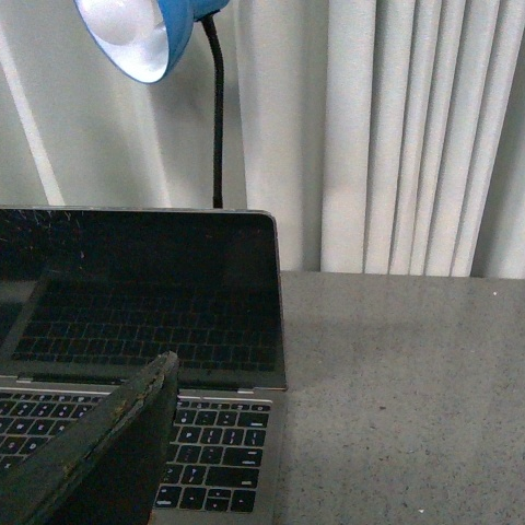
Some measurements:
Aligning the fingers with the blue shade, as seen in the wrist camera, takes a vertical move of 5.8 cm up.
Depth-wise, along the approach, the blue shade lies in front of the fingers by 31.6 cm.
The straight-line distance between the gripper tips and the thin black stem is 41.8 cm.
